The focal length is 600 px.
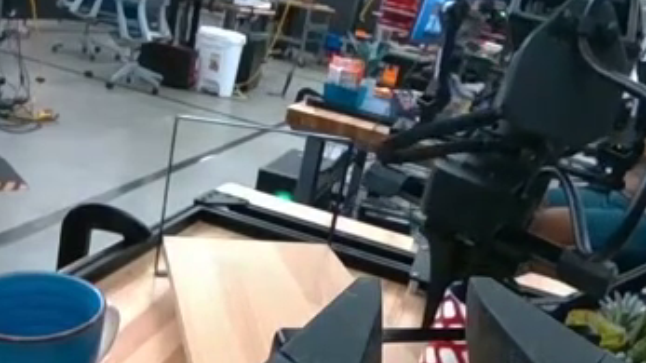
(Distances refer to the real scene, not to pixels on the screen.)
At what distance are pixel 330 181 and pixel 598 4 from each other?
6.870 feet

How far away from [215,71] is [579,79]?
16.748ft

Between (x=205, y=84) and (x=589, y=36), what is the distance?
203.25 inches

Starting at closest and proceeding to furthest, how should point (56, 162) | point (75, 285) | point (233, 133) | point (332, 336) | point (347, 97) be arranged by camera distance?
point (332, 336) < point (75, 285) < point (347, 97) < point (56, 162) < point (233, 133)

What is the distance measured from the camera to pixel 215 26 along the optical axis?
5.373 m

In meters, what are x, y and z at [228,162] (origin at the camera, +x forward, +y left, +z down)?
(3.918, 0.593, -0.116)

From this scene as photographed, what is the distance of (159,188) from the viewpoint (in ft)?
11.081

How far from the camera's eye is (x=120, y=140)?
4035 millimetres

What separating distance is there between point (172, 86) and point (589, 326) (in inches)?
203.73

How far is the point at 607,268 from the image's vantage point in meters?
0.355

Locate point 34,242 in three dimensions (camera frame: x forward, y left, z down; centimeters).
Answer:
(254.1, 116.3, 25.2)

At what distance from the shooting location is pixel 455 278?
41.2 cm

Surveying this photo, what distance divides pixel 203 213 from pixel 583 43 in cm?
62.3

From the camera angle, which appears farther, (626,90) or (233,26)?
(233,26)

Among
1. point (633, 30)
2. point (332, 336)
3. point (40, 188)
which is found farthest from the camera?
point (40, 188)

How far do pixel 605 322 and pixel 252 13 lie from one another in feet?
16.279

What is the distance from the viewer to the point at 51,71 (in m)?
5.287

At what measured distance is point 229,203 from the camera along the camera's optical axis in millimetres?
882

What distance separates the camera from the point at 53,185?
3.147 meters

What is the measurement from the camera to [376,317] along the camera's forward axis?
0.090 m

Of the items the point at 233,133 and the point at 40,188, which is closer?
the point at 40,188

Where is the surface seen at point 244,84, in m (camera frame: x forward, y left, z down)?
(5.376, 0.666, -0.841)

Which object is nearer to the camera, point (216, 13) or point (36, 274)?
point (36, 274)
